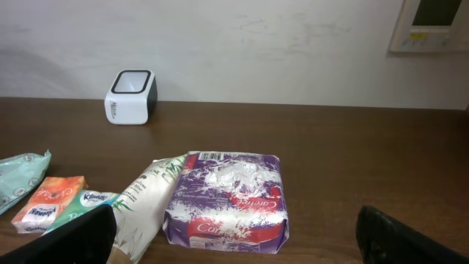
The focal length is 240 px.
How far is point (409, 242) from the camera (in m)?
0.07
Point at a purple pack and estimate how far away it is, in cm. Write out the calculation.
Position in the image: (225, 213)
Edges: (170, 198), (285, 204)
Size in pixels = √((285 − 170)² + (204 − 198)²) = 115 px
Physical size ≈ 12.1 cm
Depth = focal length × physical size ÷ size in pixels = 240 × 12.1 ÷ 115 = 25.3 cm
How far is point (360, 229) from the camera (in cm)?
9.1
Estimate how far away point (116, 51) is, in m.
0.58
